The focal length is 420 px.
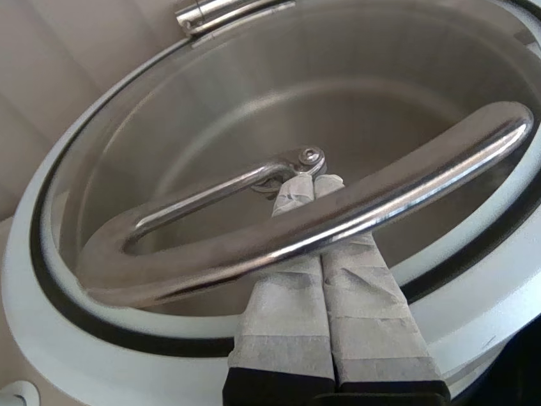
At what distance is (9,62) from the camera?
15.52 inches

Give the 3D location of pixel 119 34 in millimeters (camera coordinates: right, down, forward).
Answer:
(-146, -163, 407)

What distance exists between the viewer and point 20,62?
396 mm

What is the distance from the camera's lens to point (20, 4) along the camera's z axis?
0.37 meters

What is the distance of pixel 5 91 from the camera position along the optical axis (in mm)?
408

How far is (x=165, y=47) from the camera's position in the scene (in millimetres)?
426

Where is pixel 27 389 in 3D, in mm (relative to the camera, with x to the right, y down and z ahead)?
(-213, 164, 361)

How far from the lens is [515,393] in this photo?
26.3cm

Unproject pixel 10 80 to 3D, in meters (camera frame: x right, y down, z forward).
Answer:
(-0.249, -0.117, 0.403)

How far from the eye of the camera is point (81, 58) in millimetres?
411

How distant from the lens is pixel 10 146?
1.461 ft

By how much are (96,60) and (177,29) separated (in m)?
0.09

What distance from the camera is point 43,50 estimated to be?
1.299 feet
